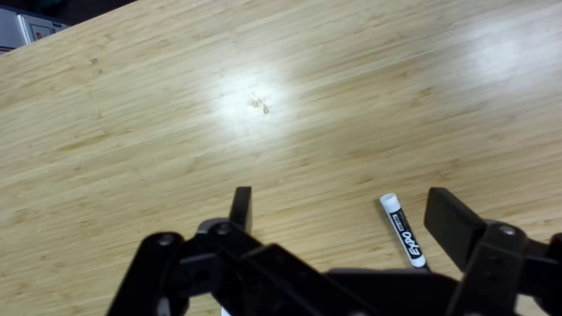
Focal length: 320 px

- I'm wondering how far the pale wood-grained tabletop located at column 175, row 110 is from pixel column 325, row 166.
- 7.6 inches
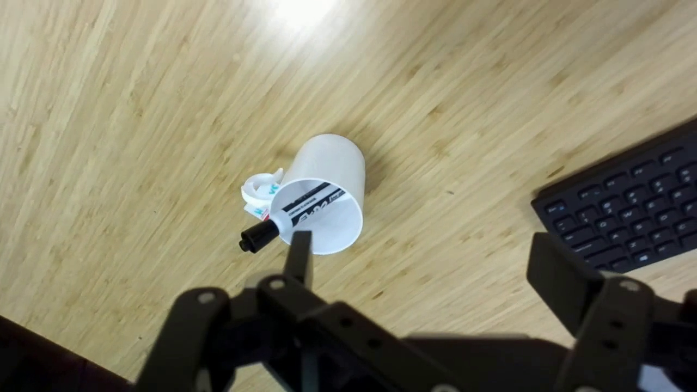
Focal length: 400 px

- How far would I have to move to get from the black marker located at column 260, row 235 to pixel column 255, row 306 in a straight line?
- 7.1 inches
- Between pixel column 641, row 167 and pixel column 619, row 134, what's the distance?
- 1.3 inches
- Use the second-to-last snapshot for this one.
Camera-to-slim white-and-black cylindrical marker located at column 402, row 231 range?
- 14.8 inches
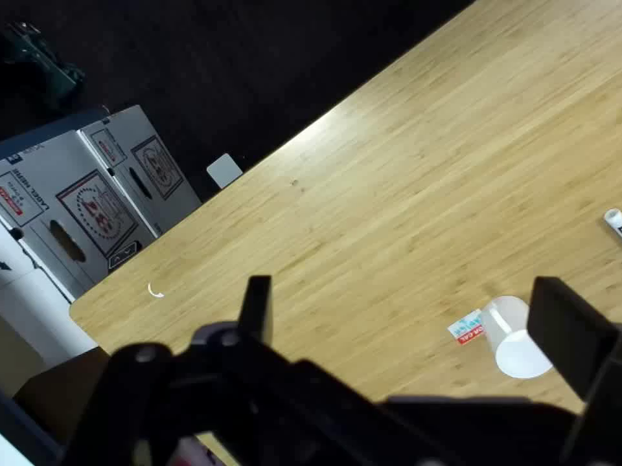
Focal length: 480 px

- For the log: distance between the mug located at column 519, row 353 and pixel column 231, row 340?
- 21.4 inches
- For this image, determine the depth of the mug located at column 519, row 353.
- 22.4 inches
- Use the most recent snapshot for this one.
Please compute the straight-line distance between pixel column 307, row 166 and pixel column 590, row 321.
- 18.7 inches
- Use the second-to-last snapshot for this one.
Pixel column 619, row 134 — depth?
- 13.1 inches
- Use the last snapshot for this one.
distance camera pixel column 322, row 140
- 22.5 inches
